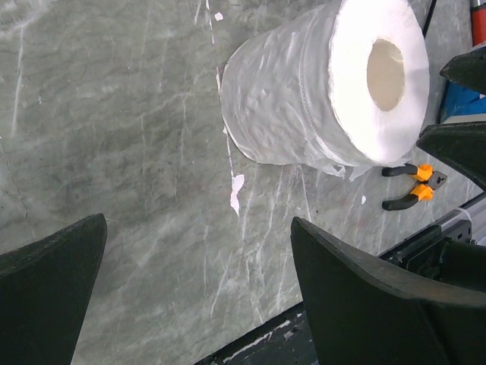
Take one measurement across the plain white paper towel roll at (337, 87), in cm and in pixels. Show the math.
Actual span ≈ 13.8 cm
Edges: (221, 87), (428, 87)
Span in the image = 428 − 221 = 207 px
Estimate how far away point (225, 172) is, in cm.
25.6
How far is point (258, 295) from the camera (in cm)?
28.3
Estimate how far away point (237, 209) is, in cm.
26.5
